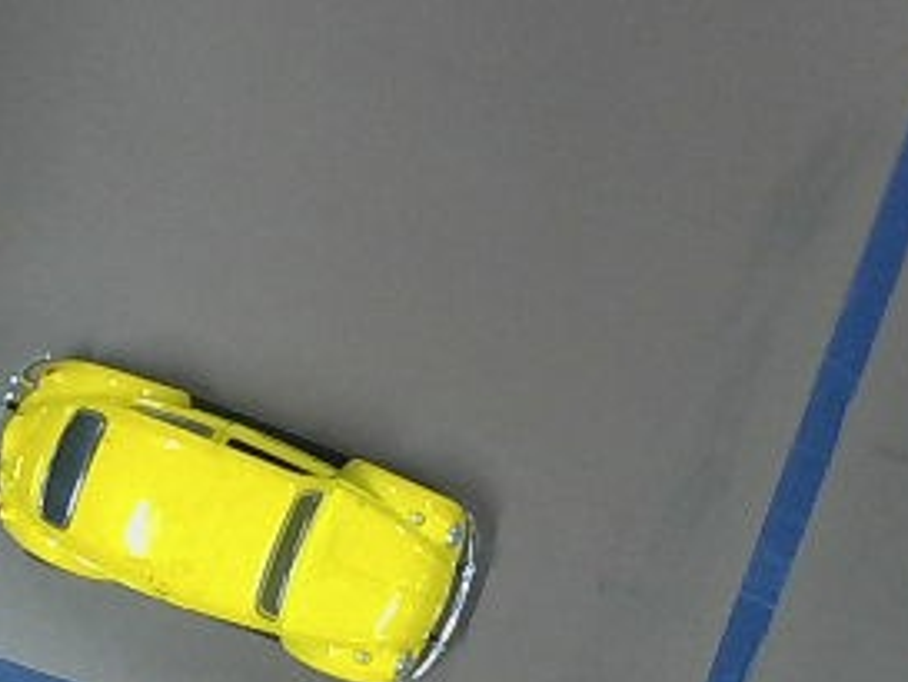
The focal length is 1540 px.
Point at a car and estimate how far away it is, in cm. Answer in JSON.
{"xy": [138, 487], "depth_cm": 33.1}
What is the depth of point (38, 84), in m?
0.355
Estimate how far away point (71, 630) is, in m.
0.368
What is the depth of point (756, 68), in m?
0.359
